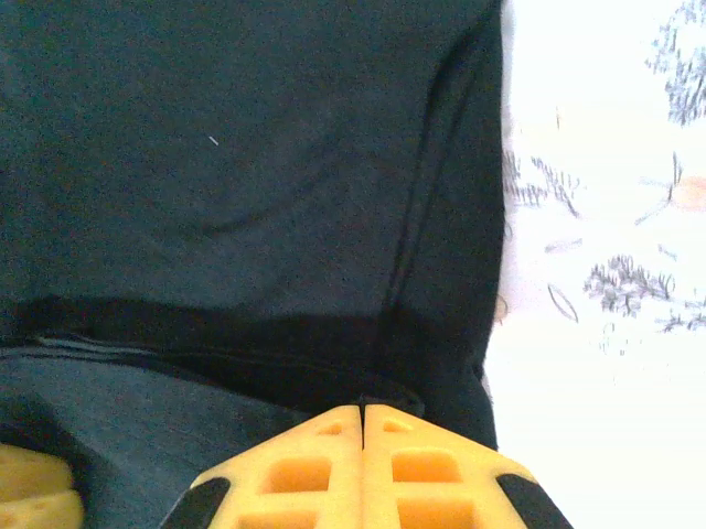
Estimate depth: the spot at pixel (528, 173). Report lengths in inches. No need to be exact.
5 inches.
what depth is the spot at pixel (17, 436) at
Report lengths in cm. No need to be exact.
19 centimeters.
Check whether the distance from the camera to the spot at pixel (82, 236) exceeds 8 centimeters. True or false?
True.
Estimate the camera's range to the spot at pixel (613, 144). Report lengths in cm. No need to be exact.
13 centimeters.
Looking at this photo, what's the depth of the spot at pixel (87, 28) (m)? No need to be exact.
0.20 meters.
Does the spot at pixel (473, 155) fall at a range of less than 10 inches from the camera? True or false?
True.
